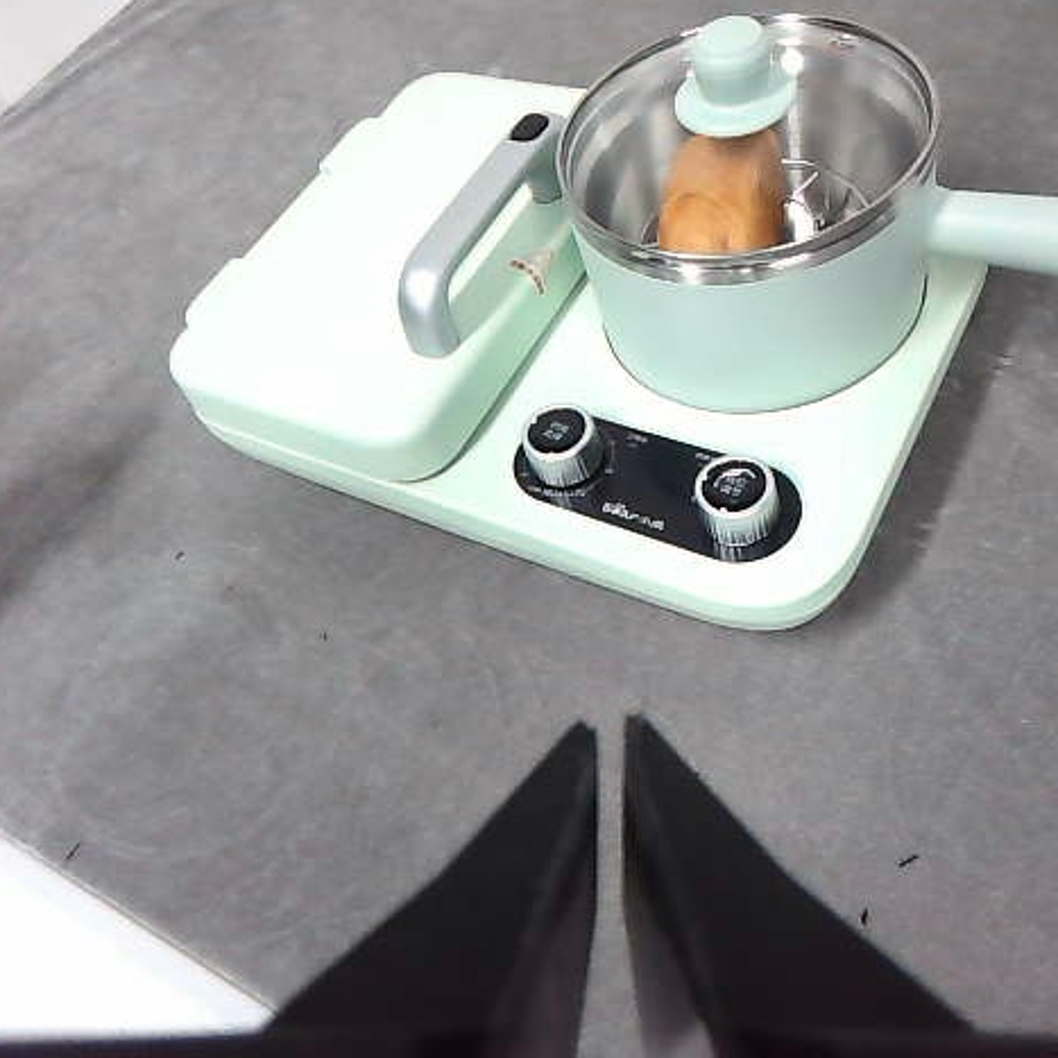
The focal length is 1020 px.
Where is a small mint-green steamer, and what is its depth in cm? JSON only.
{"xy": [775, 327], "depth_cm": 41.2}
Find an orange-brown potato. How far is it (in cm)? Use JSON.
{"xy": [726, 191], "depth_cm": 41.9}
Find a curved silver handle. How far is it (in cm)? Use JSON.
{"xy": [524, 157], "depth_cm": 47.9}
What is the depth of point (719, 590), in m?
0.41
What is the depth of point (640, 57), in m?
0.46
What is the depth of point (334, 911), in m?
0.42
